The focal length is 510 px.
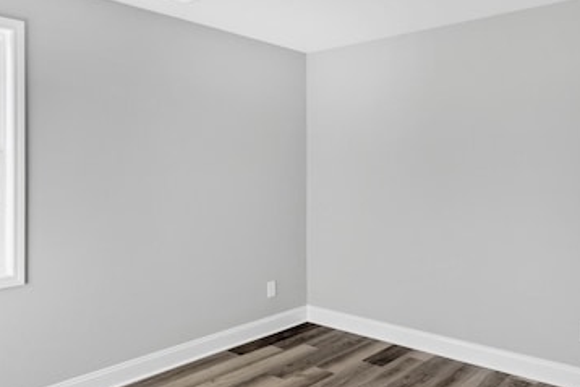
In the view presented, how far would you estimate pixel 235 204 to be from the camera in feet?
13.3

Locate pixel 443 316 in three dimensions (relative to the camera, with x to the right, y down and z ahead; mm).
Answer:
(1149, 916, 3796)

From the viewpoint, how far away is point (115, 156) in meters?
3.27

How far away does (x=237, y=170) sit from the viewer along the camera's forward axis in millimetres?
4047

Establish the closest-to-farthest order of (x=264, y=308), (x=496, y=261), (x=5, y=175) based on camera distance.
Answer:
1. (x=5, y=175)
2. (x=496, y=261)
3. (x=264, y=308)

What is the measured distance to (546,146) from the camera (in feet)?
10.7

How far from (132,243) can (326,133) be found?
76.7 inches

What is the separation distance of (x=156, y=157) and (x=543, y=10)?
276cm

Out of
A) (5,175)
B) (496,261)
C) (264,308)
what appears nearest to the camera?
(5,175)

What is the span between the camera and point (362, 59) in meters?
4.19

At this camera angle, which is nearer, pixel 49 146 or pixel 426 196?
pixel 49 146

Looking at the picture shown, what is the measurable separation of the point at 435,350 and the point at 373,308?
606mm

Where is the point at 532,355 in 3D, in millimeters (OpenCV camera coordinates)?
(1611, 1072, 3360)

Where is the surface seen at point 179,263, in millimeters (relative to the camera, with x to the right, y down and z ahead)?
(-788, 493, 3673)

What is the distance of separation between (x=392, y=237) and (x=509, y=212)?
0.96 m

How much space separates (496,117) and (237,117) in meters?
1.94

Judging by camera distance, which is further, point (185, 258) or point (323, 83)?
point (323, 83)

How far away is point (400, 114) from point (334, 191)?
920 millimetres

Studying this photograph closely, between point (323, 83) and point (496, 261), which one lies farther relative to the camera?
point (323, 83)

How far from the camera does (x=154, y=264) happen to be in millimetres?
3521

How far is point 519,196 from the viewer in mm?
3382

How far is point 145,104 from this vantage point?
3406mm

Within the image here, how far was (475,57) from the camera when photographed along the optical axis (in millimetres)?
3539
